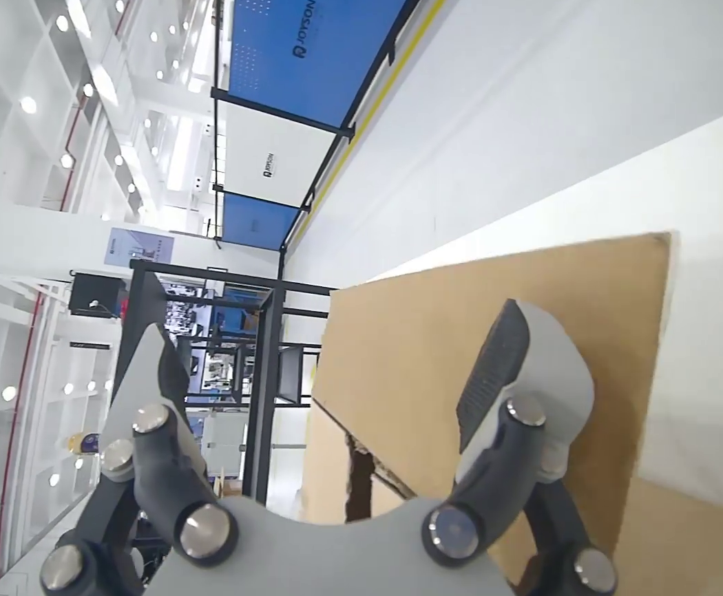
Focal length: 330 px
1. How far apart, point to point, are the spot at (572, 34) and the spot at (372, 268)?
A) 1.3 metres
B) 2.7 metres
A
2. What's the length of the vector from the spot at (469, 196) to the spot at (122, 259)?
A) 1.2 metres
B) 3.7 metres
C) 2.1 metres
B
3. closer to camera: the spot at (372, 268) or the spot at (122, 259)?
A) the spot at (372, 268)
B) the spot at (122, 259)
A
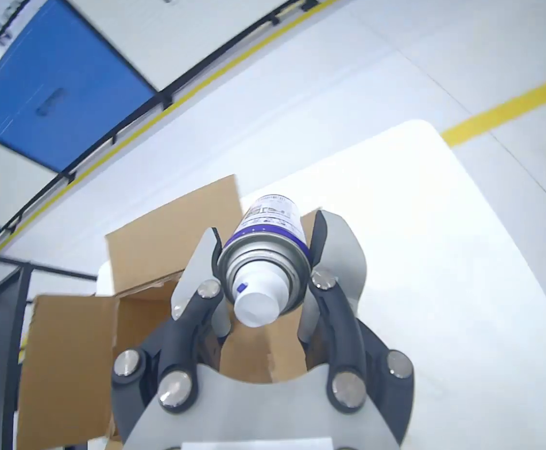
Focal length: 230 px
4. How far apart, point to point, are the spot at (386, 23) and the spot at (453, 197)?
A) 4.3 metres
B) 2.6 metres
C) 1.6 metres
D) 1.0 metres
C
5. What's the length of the vector from the spot at (160, 168) to the spot at (17, 287)?
A) 2.6 metres
B) 1.2 metres
B
6. closer to camera: the spot at (386, 23) or the spot at (83, 64)?
A) the spot at (386, 23)
B) the spot at (83, 64)
A
